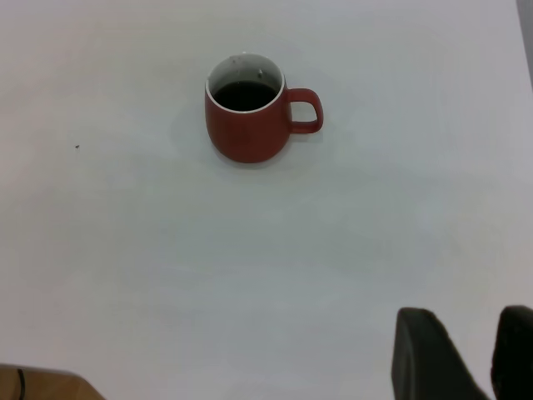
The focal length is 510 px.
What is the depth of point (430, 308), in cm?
48.5
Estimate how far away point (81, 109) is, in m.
0.614
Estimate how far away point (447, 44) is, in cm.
65.8
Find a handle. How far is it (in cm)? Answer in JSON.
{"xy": [296, 95], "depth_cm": 52.7}
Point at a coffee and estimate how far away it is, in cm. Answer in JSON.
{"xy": [237, 96], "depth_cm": 54.8}
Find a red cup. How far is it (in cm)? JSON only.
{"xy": [248, 137], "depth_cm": 51.8}
